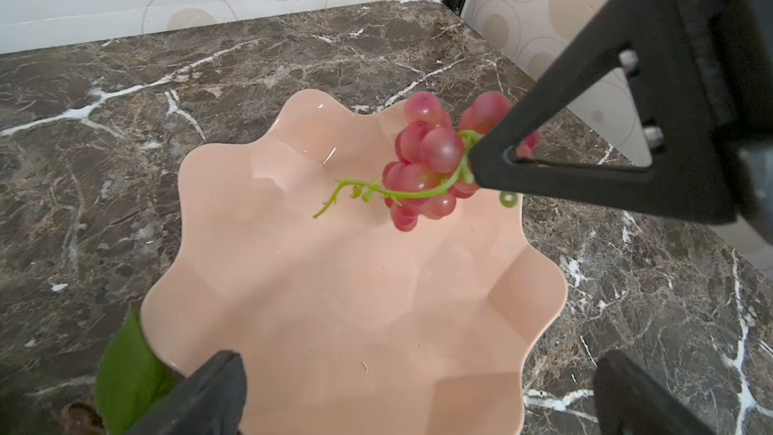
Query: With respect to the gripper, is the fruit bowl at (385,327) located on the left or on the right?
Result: Left
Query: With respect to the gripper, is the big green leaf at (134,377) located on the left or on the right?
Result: Left
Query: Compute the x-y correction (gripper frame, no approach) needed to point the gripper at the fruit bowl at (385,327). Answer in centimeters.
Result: Left by 2.1 cm; down by 11.9 cm
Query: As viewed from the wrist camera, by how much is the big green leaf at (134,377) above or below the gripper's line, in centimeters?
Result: Down by 5.0 cm
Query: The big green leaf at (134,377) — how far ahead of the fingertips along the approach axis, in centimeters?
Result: 3.5 cm
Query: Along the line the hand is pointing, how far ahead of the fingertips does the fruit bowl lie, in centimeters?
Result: 11.8 cm
